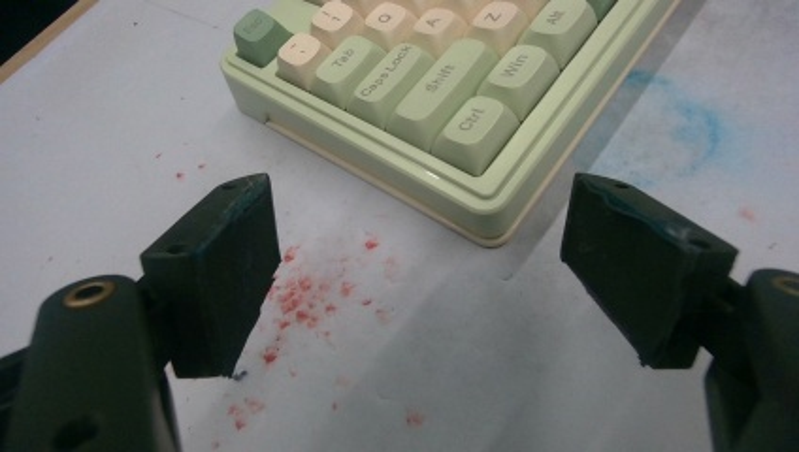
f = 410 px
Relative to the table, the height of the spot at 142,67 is 0 mm.
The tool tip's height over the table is 32 mm.
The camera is 122 mm above the table.
